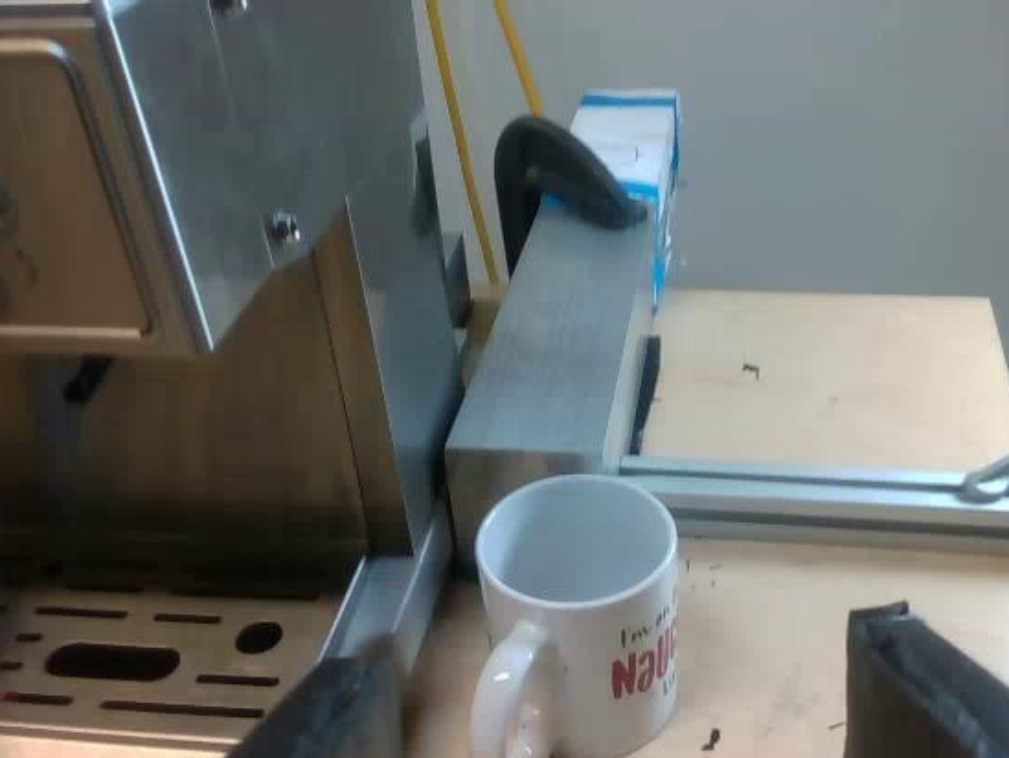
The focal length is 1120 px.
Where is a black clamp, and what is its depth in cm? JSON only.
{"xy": [559, 177], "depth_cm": 71.6}
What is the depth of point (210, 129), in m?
0.318
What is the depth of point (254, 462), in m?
0.491
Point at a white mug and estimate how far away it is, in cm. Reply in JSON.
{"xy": [585, 637], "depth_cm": 42.7}
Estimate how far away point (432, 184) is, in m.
0.537
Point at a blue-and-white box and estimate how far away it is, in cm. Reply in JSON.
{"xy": [634, 137], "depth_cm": 80.2}
